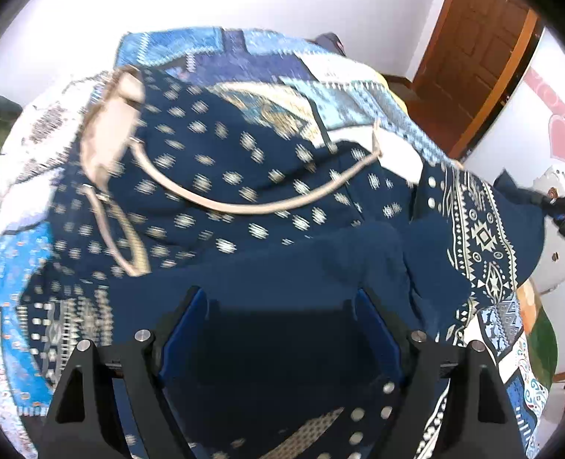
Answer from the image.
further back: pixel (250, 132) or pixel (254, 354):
pixel (250, 132)
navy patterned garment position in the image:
(243, 184)
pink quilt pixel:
no pink quilt in view
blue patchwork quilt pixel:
(354, 87)
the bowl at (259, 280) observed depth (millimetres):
not visible
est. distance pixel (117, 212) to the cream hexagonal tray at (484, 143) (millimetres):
cream hexagonal tray not visible
